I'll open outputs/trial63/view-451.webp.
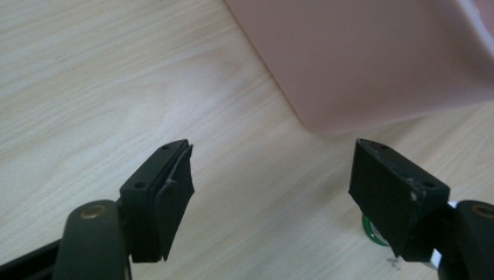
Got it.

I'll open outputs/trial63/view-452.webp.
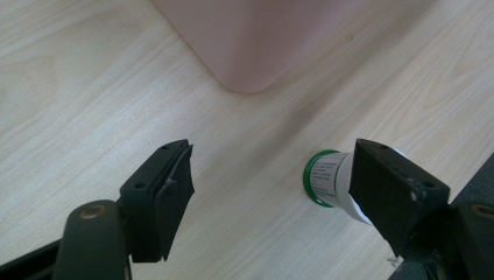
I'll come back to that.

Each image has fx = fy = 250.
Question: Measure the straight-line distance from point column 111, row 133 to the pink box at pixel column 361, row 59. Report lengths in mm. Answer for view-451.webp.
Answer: 149 millimetres

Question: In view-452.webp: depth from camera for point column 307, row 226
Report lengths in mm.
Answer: 173 millimetres

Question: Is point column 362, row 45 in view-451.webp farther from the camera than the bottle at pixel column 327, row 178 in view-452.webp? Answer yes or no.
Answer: no

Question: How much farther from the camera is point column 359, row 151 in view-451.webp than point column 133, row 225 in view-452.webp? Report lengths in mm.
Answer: 26 millimetres

